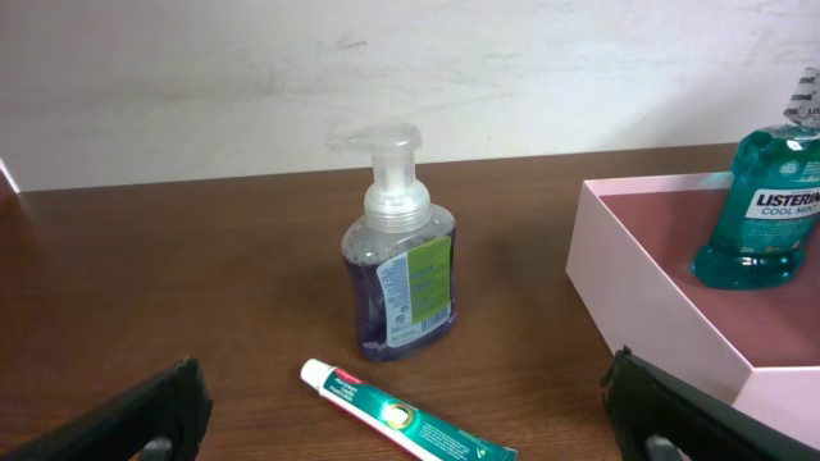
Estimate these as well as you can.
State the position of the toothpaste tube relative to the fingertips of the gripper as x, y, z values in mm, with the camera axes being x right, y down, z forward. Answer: (9, 85, 145)
